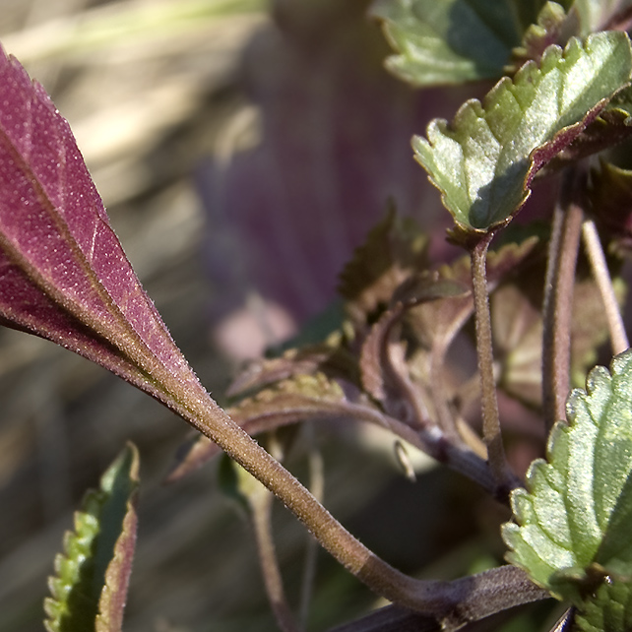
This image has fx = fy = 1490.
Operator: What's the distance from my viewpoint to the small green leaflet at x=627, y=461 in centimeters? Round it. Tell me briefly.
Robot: From the viewpoint of this photo, the small green leaflet at x=627, y=461 is 7 centimetres away.
